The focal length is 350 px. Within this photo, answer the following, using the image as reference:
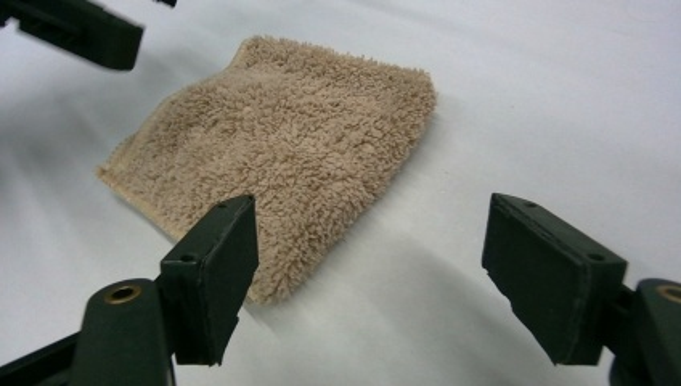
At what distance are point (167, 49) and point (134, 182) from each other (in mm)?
146

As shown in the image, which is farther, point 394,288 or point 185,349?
point 394,288

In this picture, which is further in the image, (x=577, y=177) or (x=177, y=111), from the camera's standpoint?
(x=177, y=111)

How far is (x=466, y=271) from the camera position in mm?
131

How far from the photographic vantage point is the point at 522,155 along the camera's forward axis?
6.07 inches

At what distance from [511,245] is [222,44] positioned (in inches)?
9.78

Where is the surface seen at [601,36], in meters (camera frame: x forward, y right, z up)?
(0.185, 0.140, 0.084)

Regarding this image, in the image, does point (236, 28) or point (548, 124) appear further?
point (236, 28)

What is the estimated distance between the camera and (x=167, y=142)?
0.181m

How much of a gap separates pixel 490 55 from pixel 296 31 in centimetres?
13.2

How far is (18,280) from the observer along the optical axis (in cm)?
17.0

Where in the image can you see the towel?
(280,151)

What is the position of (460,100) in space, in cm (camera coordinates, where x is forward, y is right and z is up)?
(18.0, 6.2, 4.8)

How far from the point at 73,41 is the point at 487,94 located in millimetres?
190

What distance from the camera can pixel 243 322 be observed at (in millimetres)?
137

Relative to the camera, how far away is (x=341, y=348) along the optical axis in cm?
12.5

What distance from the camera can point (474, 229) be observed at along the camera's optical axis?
140mm

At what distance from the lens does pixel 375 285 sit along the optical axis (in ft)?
0.443
